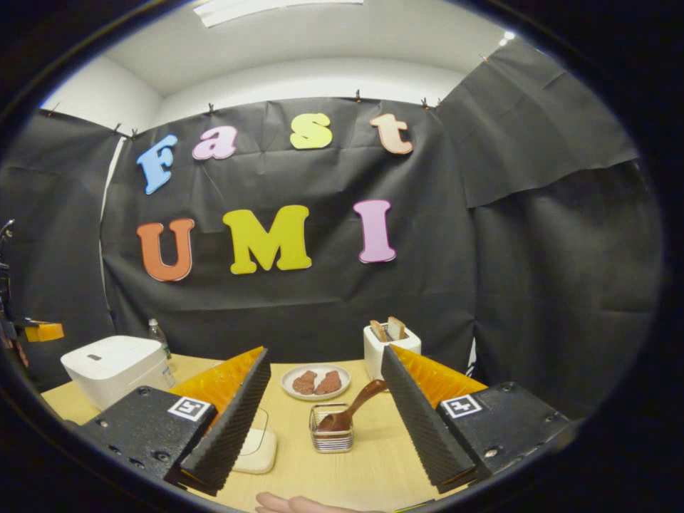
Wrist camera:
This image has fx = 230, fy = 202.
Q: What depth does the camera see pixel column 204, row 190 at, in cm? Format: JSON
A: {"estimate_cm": 87.8}
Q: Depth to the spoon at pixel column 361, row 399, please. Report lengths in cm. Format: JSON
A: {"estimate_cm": 30.1}
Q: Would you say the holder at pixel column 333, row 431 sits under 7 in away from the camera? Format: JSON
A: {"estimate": false}
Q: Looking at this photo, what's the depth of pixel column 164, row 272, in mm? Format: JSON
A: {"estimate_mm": 799}
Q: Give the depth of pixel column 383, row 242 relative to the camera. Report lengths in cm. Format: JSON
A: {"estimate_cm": 97.1}
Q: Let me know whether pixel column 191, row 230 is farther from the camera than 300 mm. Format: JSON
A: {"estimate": true}
